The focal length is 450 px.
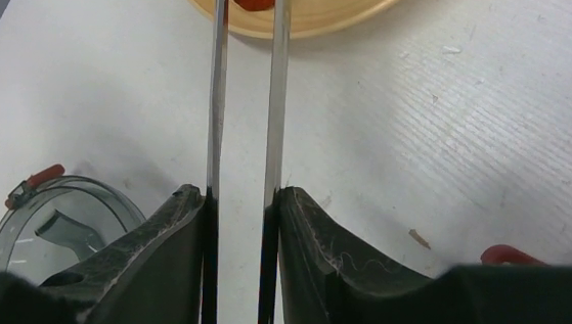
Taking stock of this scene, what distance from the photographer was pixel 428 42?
228 millimetres

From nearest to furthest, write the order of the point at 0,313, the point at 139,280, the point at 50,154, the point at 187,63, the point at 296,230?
the point at 0,313, the point at 139,280, the point at 296,230, the point at 187,63, the point at 50,154

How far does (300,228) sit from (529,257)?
0.139 meters

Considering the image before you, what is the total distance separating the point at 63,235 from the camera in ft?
0.982

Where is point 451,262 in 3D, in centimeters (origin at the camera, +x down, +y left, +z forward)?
(4.7, -7.7, 21.8)

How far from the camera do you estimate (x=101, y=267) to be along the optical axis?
7.5 centimetres

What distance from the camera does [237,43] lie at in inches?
10.78

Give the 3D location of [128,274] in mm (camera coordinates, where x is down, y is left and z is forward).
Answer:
(19, 27, 74)

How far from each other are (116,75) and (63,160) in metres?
0.081

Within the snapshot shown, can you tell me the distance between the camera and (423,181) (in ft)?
0.738

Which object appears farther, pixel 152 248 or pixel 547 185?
pixel 547 185

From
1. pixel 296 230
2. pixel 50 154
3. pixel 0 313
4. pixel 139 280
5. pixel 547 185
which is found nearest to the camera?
pixel 0 313

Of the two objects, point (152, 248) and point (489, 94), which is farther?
point (489, 94)

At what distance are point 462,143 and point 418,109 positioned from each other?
26mm

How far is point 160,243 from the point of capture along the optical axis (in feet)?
0.298

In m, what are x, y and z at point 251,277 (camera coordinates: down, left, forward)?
(0.067, 0.021, 0.260)

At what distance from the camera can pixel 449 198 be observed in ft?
0.720

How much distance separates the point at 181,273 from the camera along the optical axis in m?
0.076

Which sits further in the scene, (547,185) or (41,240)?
(41,240)

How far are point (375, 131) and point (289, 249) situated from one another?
156 mm

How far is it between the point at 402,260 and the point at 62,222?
0.218 meters

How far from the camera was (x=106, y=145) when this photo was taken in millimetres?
315
